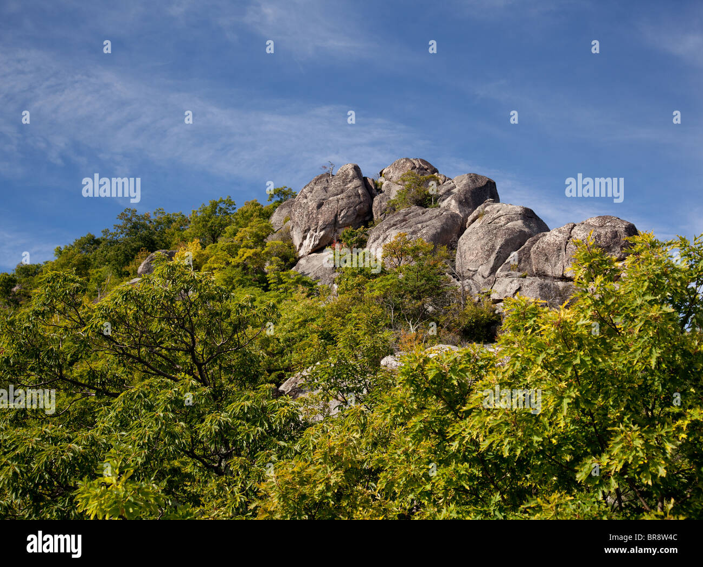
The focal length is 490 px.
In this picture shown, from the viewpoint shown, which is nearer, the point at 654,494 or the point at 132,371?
the point at 654,494

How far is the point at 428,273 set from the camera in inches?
1185

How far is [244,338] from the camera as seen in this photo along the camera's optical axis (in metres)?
13.3

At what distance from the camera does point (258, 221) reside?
50985 millimetres

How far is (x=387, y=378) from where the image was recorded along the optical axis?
11.4m

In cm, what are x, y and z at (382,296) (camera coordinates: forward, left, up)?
(2947, -187, -79)

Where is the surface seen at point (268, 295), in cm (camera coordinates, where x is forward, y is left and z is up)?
(3541, 600, -84)

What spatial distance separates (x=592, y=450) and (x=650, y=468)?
0.89 m

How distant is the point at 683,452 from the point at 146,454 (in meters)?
7.35

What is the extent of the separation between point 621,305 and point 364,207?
4302cm

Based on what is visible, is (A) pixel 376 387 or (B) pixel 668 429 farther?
(A) pixel 376 387

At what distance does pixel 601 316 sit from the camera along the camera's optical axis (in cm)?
582

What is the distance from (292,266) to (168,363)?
111ft

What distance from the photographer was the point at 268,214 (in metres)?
59.4

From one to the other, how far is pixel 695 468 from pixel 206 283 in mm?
9676

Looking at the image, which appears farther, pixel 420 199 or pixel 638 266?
pixel 420 199

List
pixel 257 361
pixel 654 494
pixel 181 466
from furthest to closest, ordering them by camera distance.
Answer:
pixel 257 361 → pixel 181 466 → pixel 654 494

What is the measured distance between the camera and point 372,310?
1026 inches

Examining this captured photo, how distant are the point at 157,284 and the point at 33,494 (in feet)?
15.9

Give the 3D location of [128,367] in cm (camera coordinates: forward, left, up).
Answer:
(1225, 556, -209)

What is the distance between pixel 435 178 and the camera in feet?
158

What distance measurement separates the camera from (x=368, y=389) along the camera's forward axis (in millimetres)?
12005
